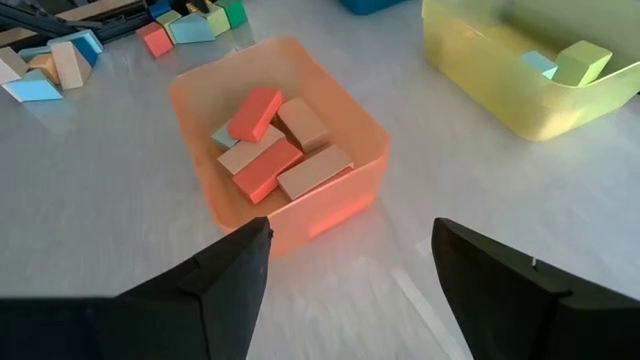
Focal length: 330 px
Sorting the image centre and the pale green block at (583, 59) by x ascending, which comes first, the object or the centre? Answer: The centre
Starting from the middle of the photo, should the arm slide right or left to touch the pale green block at (583, 59)? Answer: Right
If the image is read out row by row starting from the top, is the pale green block at (583, 59) reached before the red block at (256, 178)? Answer: Yes
